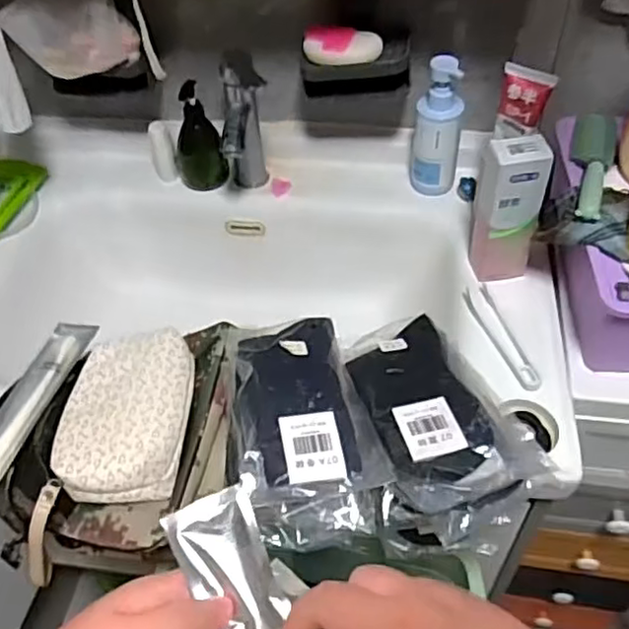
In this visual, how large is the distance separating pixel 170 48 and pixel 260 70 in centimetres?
12.9

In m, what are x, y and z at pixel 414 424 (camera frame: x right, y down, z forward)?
(0.080, 0.088, 0.523)

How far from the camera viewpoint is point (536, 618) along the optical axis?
121.0 cm

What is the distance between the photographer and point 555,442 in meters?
0.63

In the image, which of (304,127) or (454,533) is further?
(304,127)

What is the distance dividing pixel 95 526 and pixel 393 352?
31.6 centimetres

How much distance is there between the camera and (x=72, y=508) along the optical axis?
61.8 centimetres

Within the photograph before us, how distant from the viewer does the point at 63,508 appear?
619 millimetres

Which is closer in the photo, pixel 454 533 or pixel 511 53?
pixel 454 533

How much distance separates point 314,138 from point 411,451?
1.856 feet

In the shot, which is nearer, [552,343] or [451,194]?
[552,343]

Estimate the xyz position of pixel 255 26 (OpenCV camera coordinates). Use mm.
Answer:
(-82, -401, 907)

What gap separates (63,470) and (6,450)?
3.39 inches

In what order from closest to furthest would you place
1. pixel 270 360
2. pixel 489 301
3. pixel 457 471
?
pixel 457 471
pixel 270 360
pixel 489 301

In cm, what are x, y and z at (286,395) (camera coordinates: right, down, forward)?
(-2.3, 6.7, 53.7)

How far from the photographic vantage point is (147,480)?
583 mm

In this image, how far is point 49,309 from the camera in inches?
33.94

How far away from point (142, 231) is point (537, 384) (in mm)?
564

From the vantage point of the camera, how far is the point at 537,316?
739 mm

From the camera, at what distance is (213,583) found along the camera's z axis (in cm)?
32.1

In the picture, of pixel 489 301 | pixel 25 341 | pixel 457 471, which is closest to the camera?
pixel 457 471

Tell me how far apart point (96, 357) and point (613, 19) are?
700 mm

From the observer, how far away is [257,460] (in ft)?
1.68
